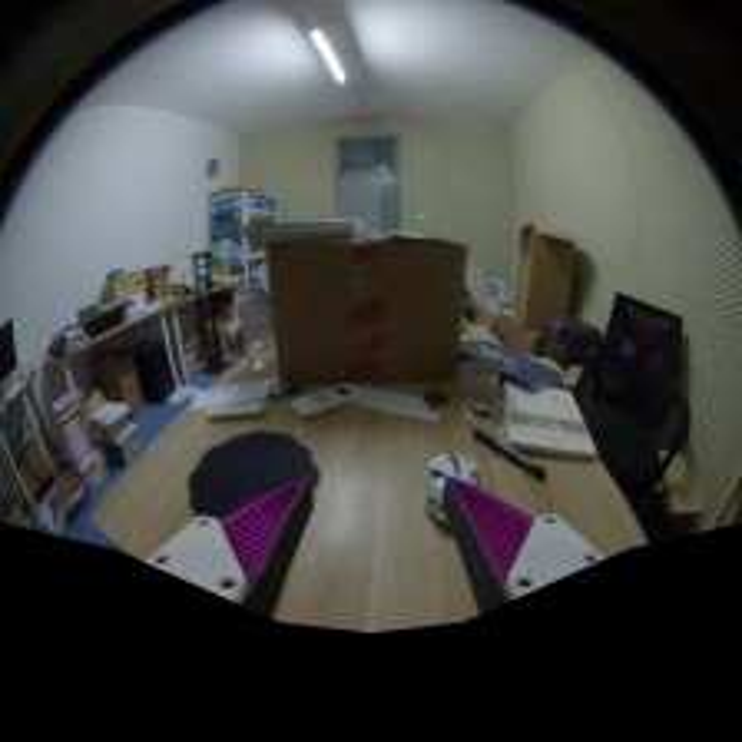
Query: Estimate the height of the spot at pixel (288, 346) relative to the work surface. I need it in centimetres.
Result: It's 9.1cm up.
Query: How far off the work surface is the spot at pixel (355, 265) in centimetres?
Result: Its height is 25.8cm.
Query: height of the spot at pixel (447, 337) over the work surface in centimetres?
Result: Its height is 10.2cm.
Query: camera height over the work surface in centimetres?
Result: It's 29.0cm up.
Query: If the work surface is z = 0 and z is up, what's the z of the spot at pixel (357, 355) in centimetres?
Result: Its height is 6.7cm.
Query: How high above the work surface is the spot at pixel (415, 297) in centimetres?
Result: Its height is 19.2cm.
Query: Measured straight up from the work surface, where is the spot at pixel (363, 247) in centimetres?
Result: It's 29.3cm up.
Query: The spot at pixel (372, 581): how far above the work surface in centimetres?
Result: It's 0.0cm up.
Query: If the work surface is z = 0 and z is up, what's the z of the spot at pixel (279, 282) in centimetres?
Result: Its height is 23.0cm.
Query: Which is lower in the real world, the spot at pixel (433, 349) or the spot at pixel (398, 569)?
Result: It's the spot at pixel (398, 569).
